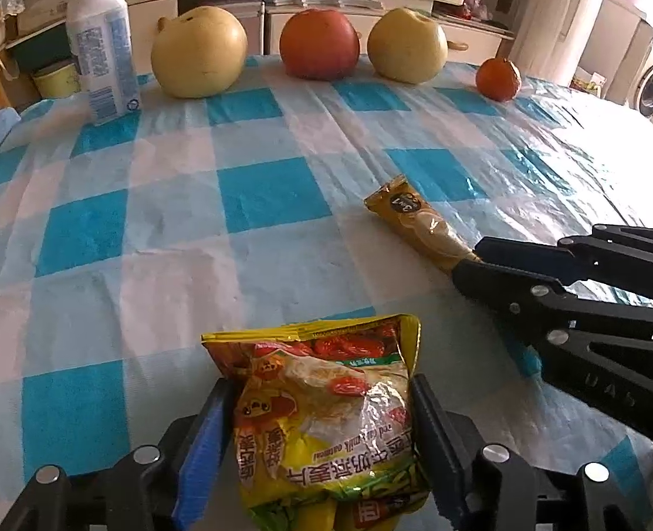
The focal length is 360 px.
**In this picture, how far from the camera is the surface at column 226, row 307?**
approximately 0.150 metres

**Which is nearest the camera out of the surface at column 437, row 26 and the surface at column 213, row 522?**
the surface at column 213, row 522

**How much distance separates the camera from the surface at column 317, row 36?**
approximately 0.265 metres

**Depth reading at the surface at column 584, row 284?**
approximately 0.185 metres

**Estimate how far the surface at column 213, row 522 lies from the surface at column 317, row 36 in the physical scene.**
approximately 0.333 metres

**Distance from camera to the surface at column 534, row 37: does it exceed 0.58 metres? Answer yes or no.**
yes

